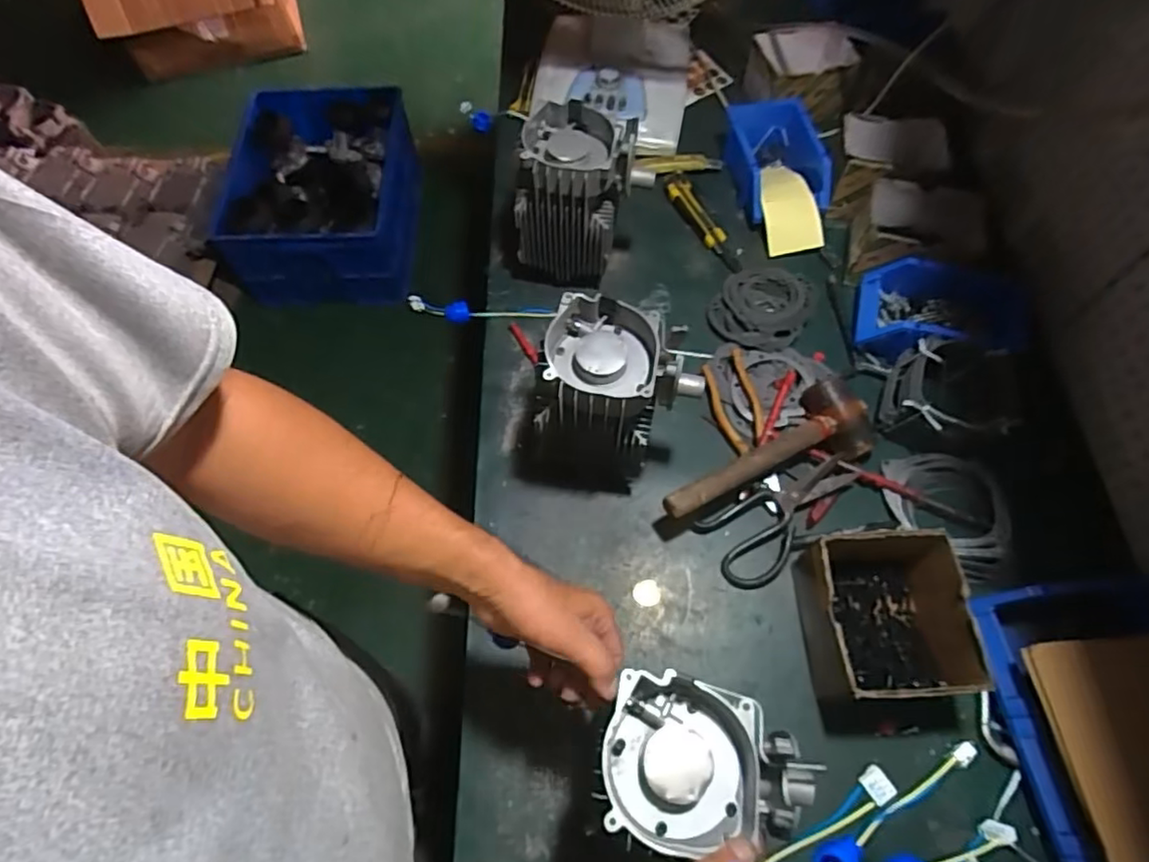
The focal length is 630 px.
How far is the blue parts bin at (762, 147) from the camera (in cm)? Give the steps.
Opposite edges: (758, 101), (758, 226)
Physical size ≈ 18.6 cm
Apparent size = 226 − 101 = 125 px
Distance = focal length × physical size ÷ apparent size = 630 × 18.6 ÷ 125 = 93.7 cm
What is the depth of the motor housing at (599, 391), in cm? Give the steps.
Opposite edges: (630, 304), (589, 488)
Physical size ≈ 20.6 cm
Apparent size = √((630 − 589)² + (488 − 304)²) = 189 px
Distance = focal length × physical size ÷ apparent size = 630 × 20.6 ÷ 189 = 68.7 cm
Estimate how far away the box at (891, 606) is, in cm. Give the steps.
Opposite edges: (799, 618), (971, 618)
Physical size ≈ 17.4 cm
Apparent size = 971 − 799 = 172 px
Distance = focal length × physical size ÷ apparent size = 630 × 17.4 ÷ 172 = 63.7 cm
